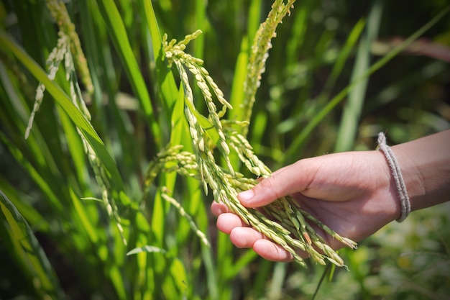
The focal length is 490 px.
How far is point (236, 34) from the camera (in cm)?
49.6
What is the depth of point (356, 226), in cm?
37.8
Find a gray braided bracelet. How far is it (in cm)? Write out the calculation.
Location: (396, 176)
Edge pixels: (382, 132), (407, 215)
Span in pixels = √((407 - 382)² + (215 - 132)²) = 87 px
Real span ≈ 6.5 cm
Depth = focal length × real span / span in pixels = 490 × 6.5 / 87 = 36.6 cm
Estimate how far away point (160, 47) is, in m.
0.318
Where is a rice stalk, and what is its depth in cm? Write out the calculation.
Location: (229, 180)
Edge pixels: (164, 35), (322, 264)
Span in pixels = √((322 - 164)² + (264 - 35)²) = 278 px
Real span ≈ 17.6 cm
Depth = focal length × real span / span in pixels = 490 × 17.6 / 278 = 31.0 cm
